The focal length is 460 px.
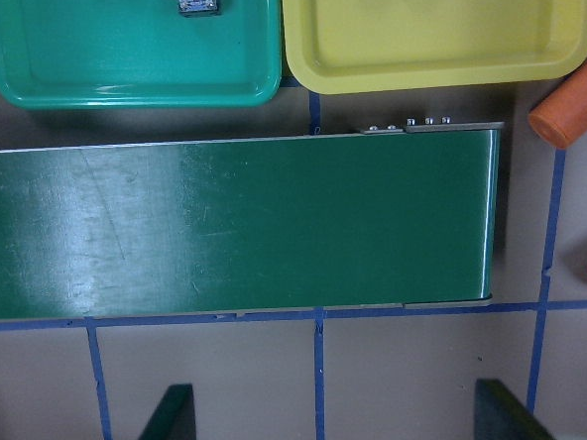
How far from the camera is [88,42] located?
417mm

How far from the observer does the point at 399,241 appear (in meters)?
0.393

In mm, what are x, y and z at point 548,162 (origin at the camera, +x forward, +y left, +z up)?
(443, -246, 56)

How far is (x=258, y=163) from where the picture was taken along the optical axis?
377 mm

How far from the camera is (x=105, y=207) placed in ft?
1.275

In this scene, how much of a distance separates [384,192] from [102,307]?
26.7 cm

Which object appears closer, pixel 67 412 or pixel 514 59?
pixel 514 59

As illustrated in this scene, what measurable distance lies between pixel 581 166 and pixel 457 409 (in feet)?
0.953

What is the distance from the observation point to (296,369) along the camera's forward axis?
1.645 ft

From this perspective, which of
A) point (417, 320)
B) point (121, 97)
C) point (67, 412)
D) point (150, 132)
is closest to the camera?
point (121, 97)

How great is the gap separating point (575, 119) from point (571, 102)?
0.049 feet

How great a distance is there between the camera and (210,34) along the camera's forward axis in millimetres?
415

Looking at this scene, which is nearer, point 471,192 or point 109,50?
point 471,192

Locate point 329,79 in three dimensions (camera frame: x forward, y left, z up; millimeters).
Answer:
(396, -31, 120)

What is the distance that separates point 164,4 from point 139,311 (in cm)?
27.3

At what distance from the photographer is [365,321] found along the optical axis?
486mm

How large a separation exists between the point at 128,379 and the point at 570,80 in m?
0.529

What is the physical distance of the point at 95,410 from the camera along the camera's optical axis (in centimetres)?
51.8

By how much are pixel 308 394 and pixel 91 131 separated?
1.163ft

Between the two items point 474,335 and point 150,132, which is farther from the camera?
point 474,335

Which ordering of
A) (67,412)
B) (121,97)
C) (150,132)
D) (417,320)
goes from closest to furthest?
(121,97) → (150,132) → (417,320) → (67,412)

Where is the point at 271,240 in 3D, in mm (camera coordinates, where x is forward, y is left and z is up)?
(394, 19, -17)

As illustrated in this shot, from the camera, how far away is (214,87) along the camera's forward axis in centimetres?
42.2
